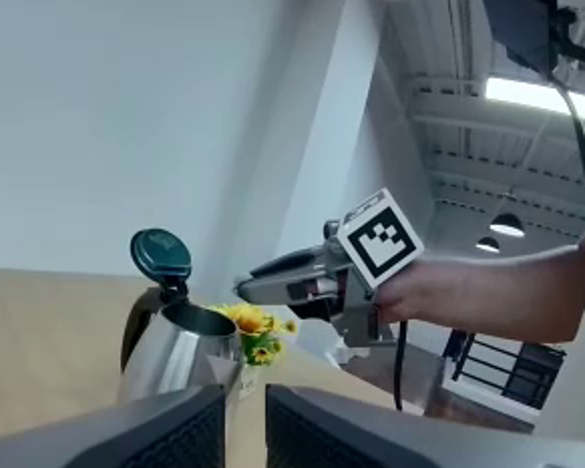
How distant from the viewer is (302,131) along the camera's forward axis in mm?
1343

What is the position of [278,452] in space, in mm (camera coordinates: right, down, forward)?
(-3, 80, 97)

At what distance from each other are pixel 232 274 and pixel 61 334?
0.953m

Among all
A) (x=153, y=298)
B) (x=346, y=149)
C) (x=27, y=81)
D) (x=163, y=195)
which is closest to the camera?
(x=153, y=298)

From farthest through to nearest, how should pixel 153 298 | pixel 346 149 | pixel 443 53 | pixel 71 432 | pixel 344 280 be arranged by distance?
1. pixel 443 53
2. pixel 346 149
3. pixel 153 298
4. pixel 344 280
5. pixel 71 432

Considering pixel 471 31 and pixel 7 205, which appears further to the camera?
pixel 471 31

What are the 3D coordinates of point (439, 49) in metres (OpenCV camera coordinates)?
(1.278, -1.552, 2.276)

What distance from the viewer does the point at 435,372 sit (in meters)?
3.370

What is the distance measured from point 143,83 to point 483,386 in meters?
4.218

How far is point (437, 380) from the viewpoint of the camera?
3.092 meters

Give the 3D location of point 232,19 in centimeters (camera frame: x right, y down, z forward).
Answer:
(-22.2, -88.0, 106.9)

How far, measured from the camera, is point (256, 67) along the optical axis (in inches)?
49.37

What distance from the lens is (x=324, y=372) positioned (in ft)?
2.452

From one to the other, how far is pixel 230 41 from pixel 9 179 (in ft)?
3.155

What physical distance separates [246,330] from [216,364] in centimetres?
21.6

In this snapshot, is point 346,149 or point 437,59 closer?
point 346,149

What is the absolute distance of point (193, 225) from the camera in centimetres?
121.2

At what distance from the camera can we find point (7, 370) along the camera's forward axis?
323mm

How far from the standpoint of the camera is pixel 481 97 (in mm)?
2680

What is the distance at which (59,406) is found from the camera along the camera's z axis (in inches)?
12.51

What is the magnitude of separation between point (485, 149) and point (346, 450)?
469.8 cm

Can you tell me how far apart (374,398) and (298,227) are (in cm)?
89.1

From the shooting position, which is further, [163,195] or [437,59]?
[437,59]
